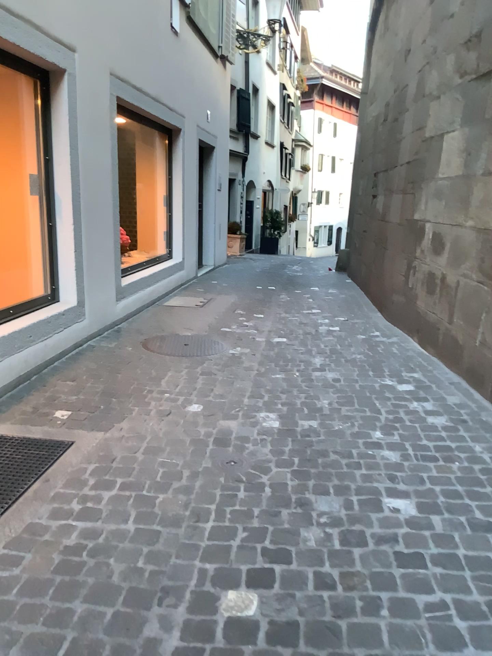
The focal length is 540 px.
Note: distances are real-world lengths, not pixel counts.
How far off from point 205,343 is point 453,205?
222 centimetres

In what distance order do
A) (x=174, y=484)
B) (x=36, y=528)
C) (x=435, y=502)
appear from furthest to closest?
(x=174, y=484) → (x=435, y=502) → (x=36, y=528)

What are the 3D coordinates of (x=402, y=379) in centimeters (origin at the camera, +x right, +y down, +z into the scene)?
(106, 40, 368)

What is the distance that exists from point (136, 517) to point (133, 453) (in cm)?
55

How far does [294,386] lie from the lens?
3.57m

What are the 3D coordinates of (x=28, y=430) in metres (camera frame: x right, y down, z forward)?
(-1.14, 0.57, 2.85)

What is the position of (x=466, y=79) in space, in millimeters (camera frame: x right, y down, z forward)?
(1585, -1728, 3900)

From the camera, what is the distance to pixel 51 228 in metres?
4.12

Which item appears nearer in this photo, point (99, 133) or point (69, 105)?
point (69, 105)

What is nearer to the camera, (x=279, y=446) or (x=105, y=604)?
(x=105, y=604)

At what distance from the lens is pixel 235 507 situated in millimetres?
2178

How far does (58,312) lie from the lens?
4.05 meters

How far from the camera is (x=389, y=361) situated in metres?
4.09

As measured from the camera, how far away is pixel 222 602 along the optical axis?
1675mm

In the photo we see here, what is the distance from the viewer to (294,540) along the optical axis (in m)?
1.97

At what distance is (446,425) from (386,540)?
3.73 feet

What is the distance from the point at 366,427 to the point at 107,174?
3.20 metres

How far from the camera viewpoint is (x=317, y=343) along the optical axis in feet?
15.1

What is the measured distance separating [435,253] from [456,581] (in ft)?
9.82

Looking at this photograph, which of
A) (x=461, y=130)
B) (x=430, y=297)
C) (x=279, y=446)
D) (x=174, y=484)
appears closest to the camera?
(x=174, y=484)

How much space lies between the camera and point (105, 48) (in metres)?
4.50

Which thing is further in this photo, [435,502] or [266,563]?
[435,502]

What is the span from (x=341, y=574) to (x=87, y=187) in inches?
144
